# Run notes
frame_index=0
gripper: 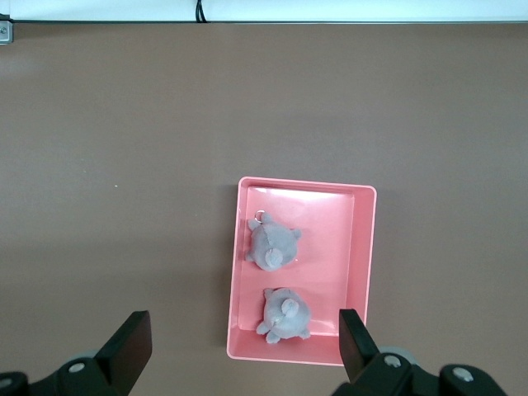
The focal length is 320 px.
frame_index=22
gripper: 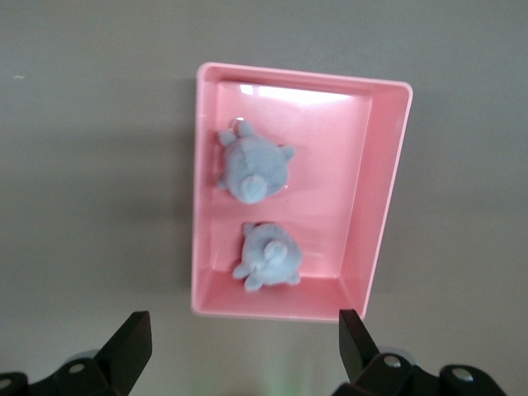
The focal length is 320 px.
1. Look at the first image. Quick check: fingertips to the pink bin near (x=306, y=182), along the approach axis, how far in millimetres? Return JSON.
{"answer_mm": 406}
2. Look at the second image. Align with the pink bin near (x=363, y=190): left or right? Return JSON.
{"answer": "right"}
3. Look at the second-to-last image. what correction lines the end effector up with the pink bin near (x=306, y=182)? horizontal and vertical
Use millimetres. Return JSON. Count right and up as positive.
{"right_mm": 86, "up_mm": 42}
